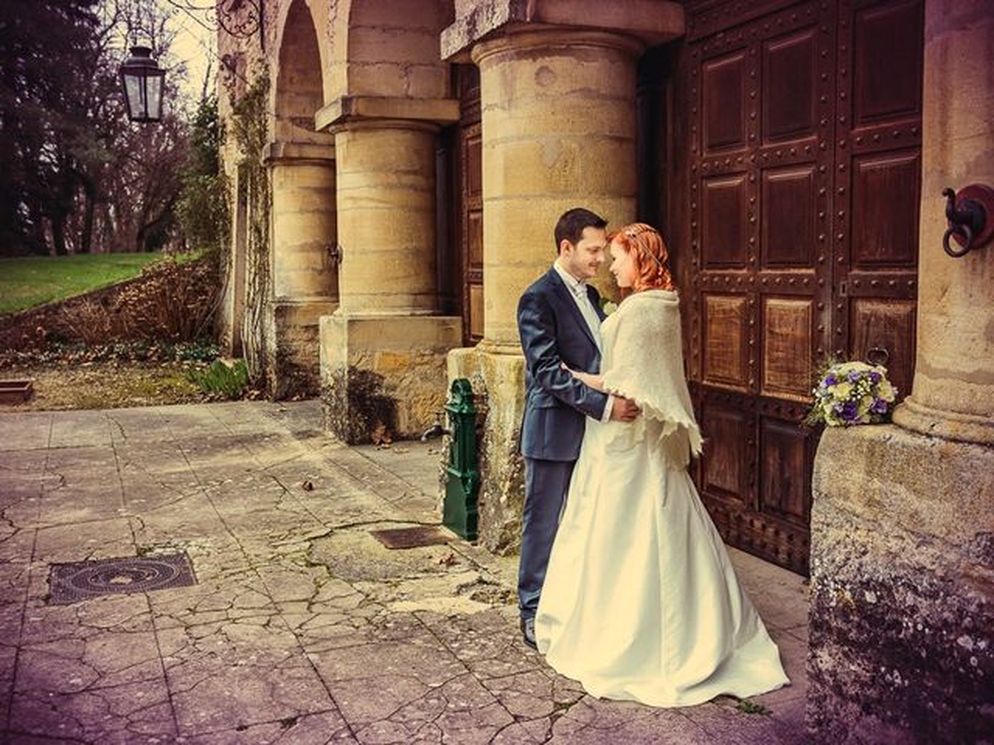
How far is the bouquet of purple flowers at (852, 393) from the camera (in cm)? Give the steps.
Endpoints: (812, 392), (897, 392)
Real size ≈ 26.8 cm
Size in the image = 897 - 812 = 85 px
Focal length ≈ 1100 px
Depth = focal length * real size / size in the image = 1100 * 26.8 / 85 = 346.8 cm
